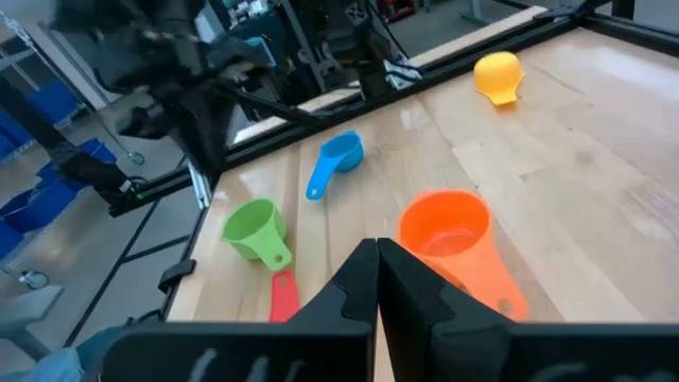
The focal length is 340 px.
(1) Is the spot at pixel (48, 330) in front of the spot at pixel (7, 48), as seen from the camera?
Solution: yes
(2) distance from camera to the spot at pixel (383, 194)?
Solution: roughly 45.2cm
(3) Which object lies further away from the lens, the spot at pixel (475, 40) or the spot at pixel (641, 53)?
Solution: the spot at pixel (475, 40)
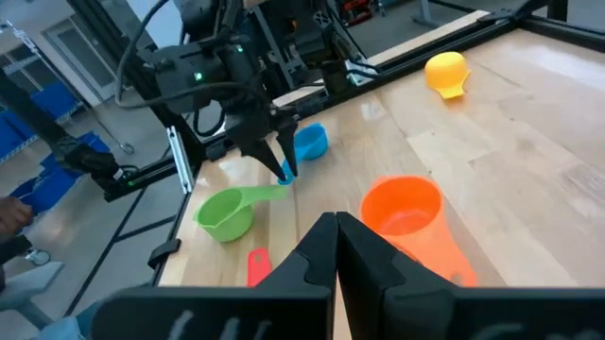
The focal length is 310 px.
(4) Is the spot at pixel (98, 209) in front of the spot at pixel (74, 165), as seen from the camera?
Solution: no
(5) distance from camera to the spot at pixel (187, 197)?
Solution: roughly 61.2cm
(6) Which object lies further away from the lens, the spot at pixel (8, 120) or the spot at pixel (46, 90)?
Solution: the spot at pixel (46, 90)
